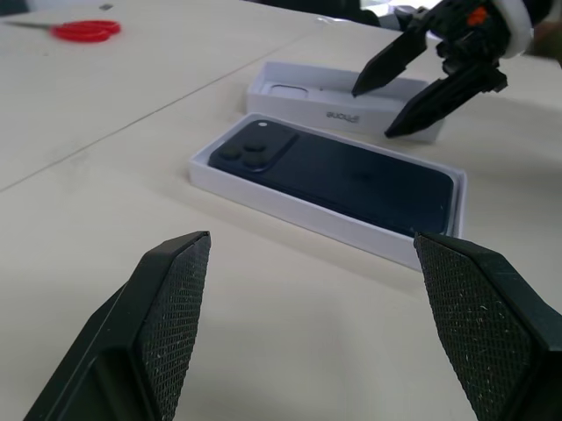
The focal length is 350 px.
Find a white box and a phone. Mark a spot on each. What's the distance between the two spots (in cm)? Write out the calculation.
White box: pixel (385, 243), depth ≈ 19.5 cm
Phone: pixel (299, 153), depth ≈ 24.6 cm
Difference across the image ≈ 7.4 cm
Depth difference = 24.6 − 19.5 = 5.1 cm
Straight-line distance = √(difference across the image² + depth difference²) = √(7.4² + 5.1²) = 9.0 cm
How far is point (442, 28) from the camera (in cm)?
25.4
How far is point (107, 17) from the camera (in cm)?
56.1
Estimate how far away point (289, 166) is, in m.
0.232
